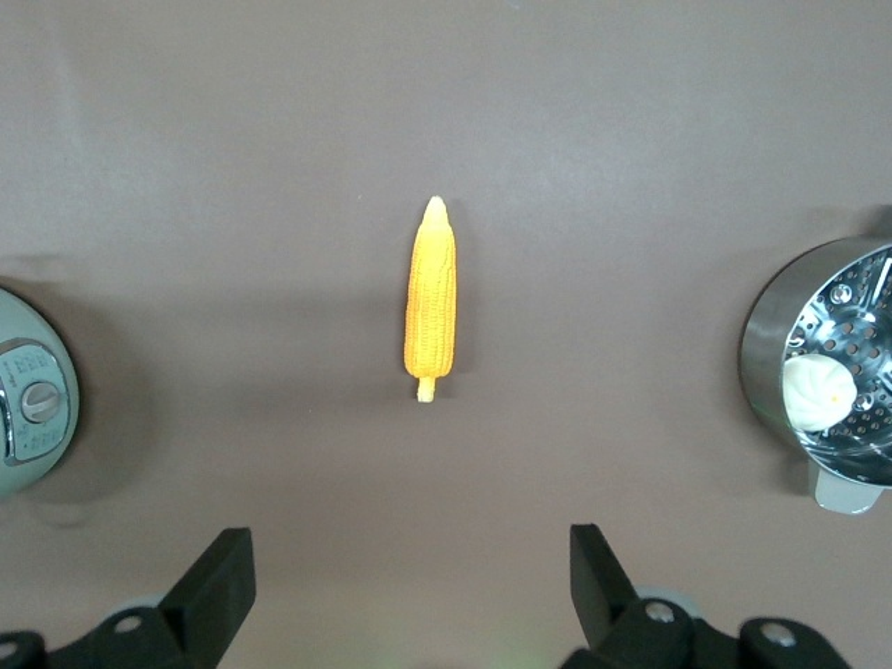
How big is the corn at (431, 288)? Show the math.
True size: about 20.8 cm
Opposite edges: (427, 402), (436, 196)
Size in pixels = sqrt((436 - 427)^2 + (402 - 196)^2) = 206 px
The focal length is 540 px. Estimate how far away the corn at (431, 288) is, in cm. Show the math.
Distance from the camera = focal length * true size / size in pixels = 540 * 20.8 / 206 = 54.5 cm
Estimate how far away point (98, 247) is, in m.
0.575
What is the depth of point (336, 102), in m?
0.535
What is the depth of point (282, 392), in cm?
60.0
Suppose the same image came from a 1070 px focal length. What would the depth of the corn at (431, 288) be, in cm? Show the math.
Distance from the camera = focal length * true size / size in pixels = 1070 * 20.8 / 206 = 108.0 cm
